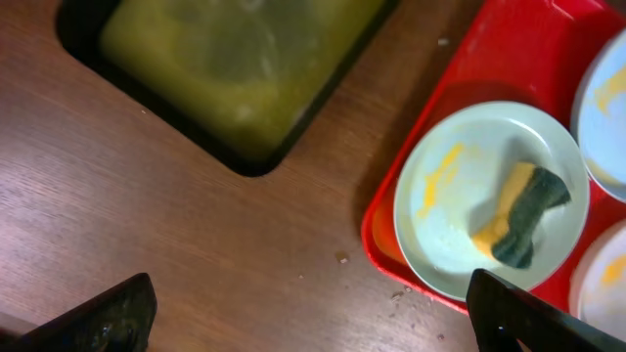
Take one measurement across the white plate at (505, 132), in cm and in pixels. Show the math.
Real span ≈ 18.5 cm
Edges: (395, 216), (587, 181)
Span in the image = sqrt((587 - 395)^2 + (216 - 181)^2) = 195 px
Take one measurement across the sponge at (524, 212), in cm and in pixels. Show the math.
Real span ≈ 9.1 cm
Edges: (497, 259), (549, 171)
Span in the image = sqrt((549 - 497)^2 + (259 - 171)^2) = 102 px
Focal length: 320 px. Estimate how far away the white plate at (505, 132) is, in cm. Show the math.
Depth = focal length * real span / span in the image = 320 * 18.5 / 195 = 30.4 cm
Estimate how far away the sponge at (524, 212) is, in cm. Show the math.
Depth = focal length * real span / span in the image = 320 * 9.1 / 102 = 28.5 cm
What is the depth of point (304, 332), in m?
0.31
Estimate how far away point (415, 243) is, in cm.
30.1
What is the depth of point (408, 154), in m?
0.29
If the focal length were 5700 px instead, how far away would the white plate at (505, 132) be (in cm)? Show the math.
Depth = focal length * real span / span in the image = 5700 * 18.5 / 195 = 540.8 cm
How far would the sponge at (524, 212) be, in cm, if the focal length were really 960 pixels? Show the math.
Depth = focal length * real span / span in the image = 960 * 9.1 / 102 = 85.6 cm
